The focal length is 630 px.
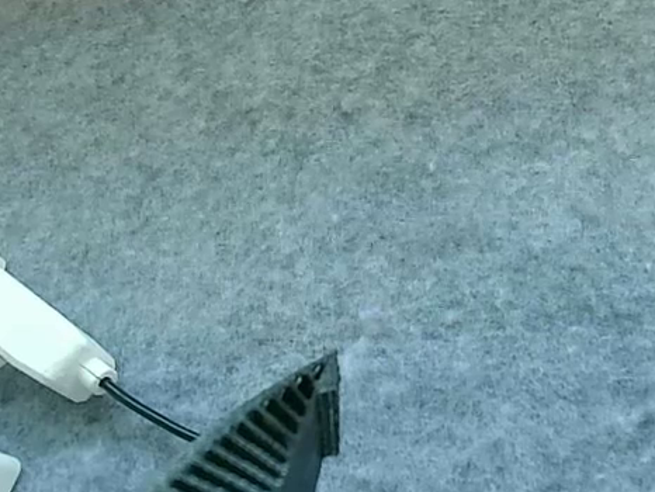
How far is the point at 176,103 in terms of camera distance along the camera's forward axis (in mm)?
281

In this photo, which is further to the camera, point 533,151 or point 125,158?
point 125,158

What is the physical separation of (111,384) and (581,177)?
171mm

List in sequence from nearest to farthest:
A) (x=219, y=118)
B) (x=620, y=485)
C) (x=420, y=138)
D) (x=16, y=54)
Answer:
(x=620, y=485)
(x=420, y=138)
(x=219, y=118)
(x=16, y=54)

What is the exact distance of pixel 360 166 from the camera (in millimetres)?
241

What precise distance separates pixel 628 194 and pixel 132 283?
17.8 cm

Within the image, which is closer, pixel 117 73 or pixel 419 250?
pixel 419 250

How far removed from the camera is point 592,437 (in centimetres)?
17.4

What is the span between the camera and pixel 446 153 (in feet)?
0.769

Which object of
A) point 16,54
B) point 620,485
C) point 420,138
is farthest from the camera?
point 16,54

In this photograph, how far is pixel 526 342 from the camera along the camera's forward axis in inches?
7.55

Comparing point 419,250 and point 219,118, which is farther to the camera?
point 219,118

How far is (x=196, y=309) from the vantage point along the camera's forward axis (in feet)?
0.743

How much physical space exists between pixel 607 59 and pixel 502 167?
62mm

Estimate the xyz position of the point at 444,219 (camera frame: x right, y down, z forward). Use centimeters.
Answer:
(4.1, -0.9, 22.1)

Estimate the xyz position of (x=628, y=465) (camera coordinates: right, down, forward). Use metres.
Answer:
(0.083, 0.061, 0.168)

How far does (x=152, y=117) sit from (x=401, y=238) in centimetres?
12.7

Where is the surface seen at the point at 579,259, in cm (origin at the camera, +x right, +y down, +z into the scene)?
(8.2, 0.4, 20.1)

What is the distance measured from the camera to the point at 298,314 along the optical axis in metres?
0.216

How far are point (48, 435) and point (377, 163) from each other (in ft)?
0.485

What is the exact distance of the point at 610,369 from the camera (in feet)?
0.597

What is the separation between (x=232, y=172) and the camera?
25.4cm

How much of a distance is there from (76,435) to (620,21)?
25.0 cm
